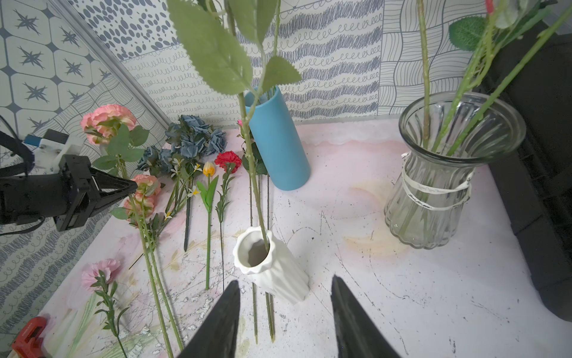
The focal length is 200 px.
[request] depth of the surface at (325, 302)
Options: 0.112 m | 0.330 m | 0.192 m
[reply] 0.330 m
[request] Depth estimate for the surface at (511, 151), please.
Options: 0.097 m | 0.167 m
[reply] 0.167 m
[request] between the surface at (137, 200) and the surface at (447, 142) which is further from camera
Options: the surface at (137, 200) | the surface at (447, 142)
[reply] the surface at (137, 200)
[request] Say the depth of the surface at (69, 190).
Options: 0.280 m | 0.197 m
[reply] 0.280 m
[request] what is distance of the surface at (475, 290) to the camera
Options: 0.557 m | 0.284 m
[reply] 0.284 m
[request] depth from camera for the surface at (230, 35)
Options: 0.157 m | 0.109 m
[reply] 0.109 m
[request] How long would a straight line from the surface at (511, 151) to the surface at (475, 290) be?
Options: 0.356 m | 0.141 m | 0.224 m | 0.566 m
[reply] 0.224 m
